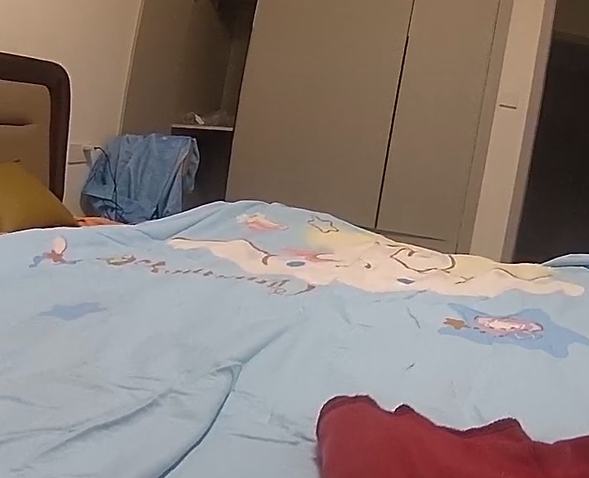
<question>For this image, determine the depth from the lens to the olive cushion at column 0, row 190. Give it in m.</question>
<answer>approximately 1.78 meters</answer>
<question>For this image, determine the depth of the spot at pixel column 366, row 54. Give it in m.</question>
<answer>approximately 3.17 meters</answer>
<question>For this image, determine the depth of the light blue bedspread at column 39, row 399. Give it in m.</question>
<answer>approximately 0.51 meters</answer>
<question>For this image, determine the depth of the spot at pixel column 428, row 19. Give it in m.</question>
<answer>approximately 3.07 meters</answer>
